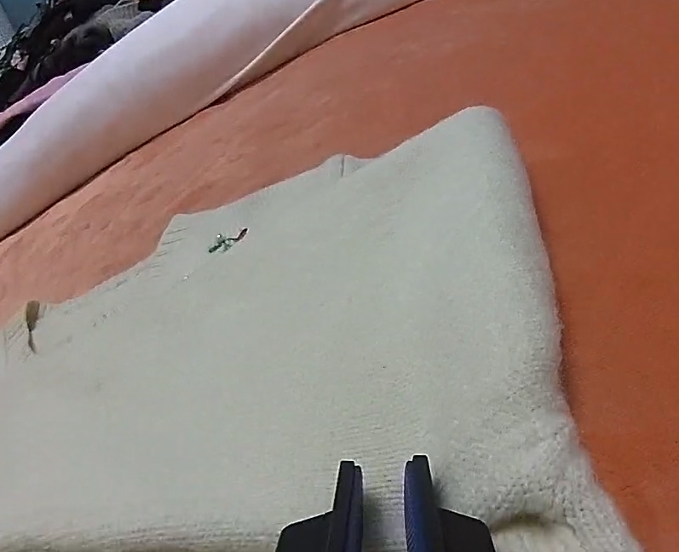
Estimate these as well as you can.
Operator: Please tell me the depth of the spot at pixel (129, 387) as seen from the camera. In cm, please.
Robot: 21.9 centimeters.
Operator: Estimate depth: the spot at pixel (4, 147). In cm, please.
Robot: 70.4 centimeters.
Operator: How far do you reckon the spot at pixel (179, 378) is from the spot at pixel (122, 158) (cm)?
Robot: 60.8 centimeters.
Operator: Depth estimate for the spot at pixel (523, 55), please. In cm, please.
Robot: 37.3 centimeters.
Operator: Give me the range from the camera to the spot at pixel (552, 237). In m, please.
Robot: 0.191 meters.
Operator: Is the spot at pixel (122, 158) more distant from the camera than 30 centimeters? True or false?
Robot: True.
